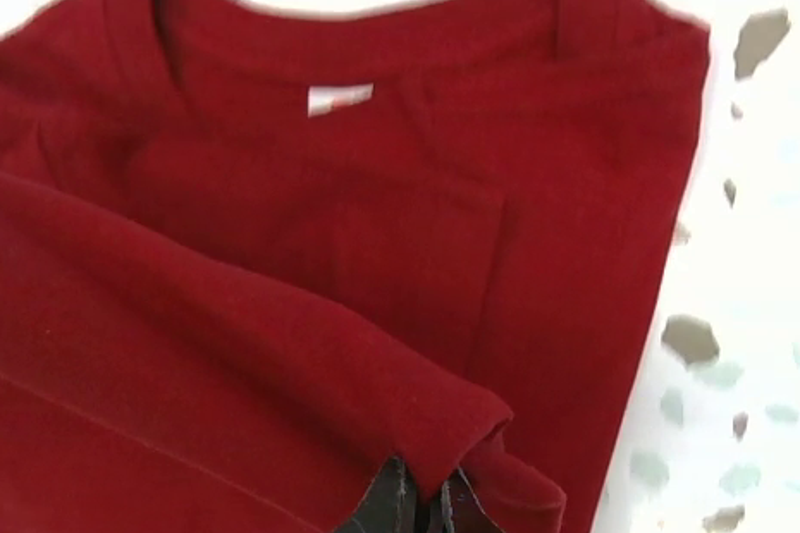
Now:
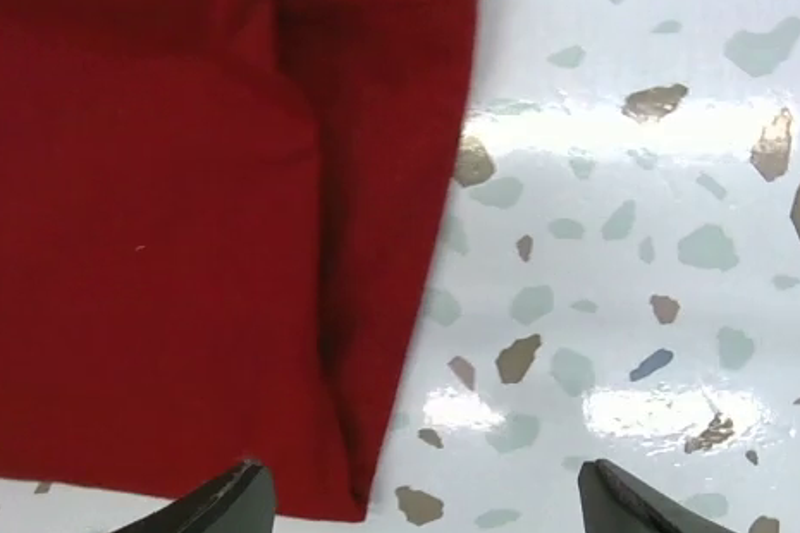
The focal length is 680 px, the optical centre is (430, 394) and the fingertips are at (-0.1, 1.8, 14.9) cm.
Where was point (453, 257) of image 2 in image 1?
[669, 427]
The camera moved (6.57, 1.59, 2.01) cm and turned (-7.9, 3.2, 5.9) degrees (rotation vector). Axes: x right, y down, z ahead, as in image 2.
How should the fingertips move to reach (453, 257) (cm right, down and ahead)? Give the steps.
In image 1: (669, 427)
Lens distortion: small
Corrected for the turn = (669, 427) rotated by (7.9, -3.2, -5.9) degrees = (626, 311)
Disparity in x = 626 - 453 = 173 px
Pixels from centre = 626 - 430 = 196 px
Depth = (focal length * move right - pixels from centre * move ahead) / disparity = (680 * 6.57 - 196 * 2.01) / 173 = (4467.6 - 393.96) / 173 = 4073.64 / 173 = 23.5 cm
Right of the camera = (x - centre x) * depth / focal length = (453 - 430) * 23.5 / 680 = 0.8 cm
Down from the camera = (y - centre y) * depth / focal length = (257 - 394) * 23.5 / 680 = -4.7 cm
Offset = (right, down, depth) - fingertips = (0.8, -4.7, 23.5) - (-0.1, 1.8, 14.9) = (0.9, -6.5, 8.6) cm
If I closed now, would that point be between the fingertips? no
